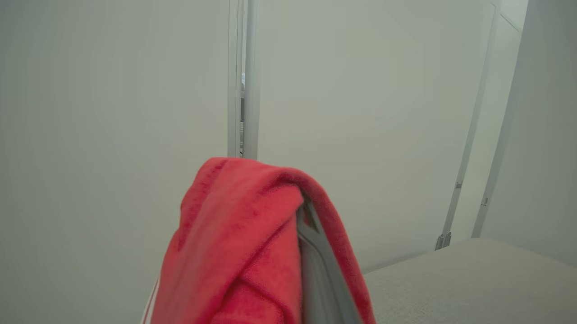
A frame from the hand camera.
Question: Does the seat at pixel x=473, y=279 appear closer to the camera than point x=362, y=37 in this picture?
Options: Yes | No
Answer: Yes

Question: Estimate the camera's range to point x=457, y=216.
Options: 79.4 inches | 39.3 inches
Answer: 39.3 inches

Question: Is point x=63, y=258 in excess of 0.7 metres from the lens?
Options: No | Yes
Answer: No

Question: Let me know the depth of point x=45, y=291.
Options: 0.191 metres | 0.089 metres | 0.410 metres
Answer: 0.410 metres

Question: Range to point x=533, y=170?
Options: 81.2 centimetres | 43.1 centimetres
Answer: 81.2 centimetres

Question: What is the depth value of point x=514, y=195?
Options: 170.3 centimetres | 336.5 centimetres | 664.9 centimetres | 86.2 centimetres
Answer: 86.2 centimetres

